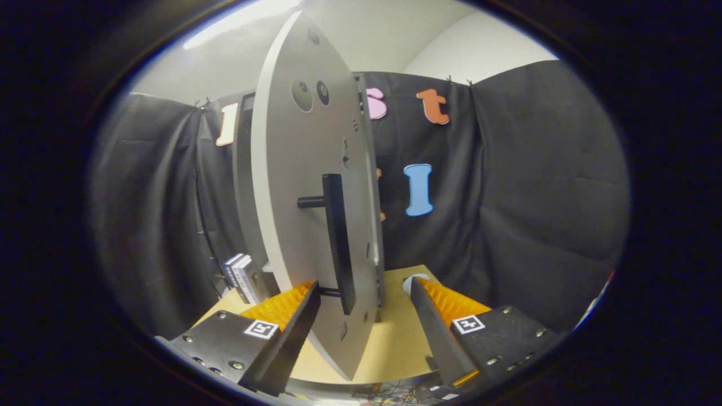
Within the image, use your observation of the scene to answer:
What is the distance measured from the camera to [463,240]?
1.029m

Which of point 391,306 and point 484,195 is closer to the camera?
point 391,306

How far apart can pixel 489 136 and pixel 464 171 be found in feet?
1.007

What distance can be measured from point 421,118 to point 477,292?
51.97 inches

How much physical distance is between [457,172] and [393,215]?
45.5cm

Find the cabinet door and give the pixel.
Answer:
(298, 226)

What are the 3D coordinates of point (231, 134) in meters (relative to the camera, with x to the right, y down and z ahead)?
(-0.688, -0.448, 0.685)

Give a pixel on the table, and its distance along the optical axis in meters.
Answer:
(395,344), 0.447 meters

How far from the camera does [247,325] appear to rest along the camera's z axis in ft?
0.212

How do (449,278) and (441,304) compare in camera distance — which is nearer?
(441,304)

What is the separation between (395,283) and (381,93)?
3.692 ft

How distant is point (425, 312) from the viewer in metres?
0.108

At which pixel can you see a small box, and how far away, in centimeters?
(241, 277), 61.4 centimeters

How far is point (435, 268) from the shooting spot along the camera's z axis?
1048mm

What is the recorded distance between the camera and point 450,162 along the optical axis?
0.916 metres

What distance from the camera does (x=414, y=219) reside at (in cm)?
96.1

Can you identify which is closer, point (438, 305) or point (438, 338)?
point (438, 338)

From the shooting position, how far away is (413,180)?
91.5 centimetres

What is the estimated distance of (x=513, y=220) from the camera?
0.737m

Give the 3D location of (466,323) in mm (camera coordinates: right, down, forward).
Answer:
(54, 69, 68)
